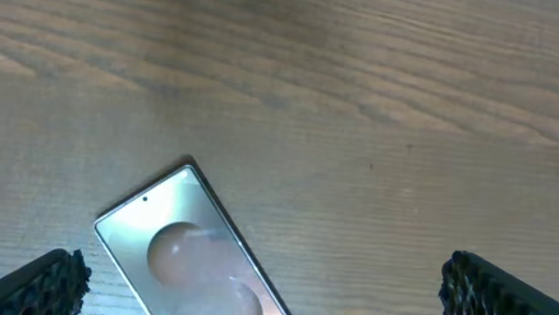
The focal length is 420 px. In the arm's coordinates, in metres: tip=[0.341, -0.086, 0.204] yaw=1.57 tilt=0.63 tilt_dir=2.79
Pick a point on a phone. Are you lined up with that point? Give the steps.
Phone: pixel (175, 245)
Spot straight below the gripper: (192, 213)
Offset right in the image ≈ -0.011 m
Offset up in the image ≈ -0.022 m
Image right, in the arm's axes = (cos(yaw), sin(yaw)) = (cos(1.57), sin(1.57)) = (0.001, 1.000)
Image up, in the arm's axes = (-sin(yaw), cos(yaw)) = (-1.000, 0.001)
Move = offset right × image right + offset up × image up = -0.011 × (0.001, 1.000) + (-0.022) × (-1.000, 0.001) = (0.022, -0.011) m
Goal = tip + move = (0.341, -0.086) + (0.022, -0.011) = (0.363, -0.097) m
Distance to move = √(0.022² + (-0.011)²) = 0.025 m
Lined up (within 0.02 m)? 0.025 ≥ 0.02, so no
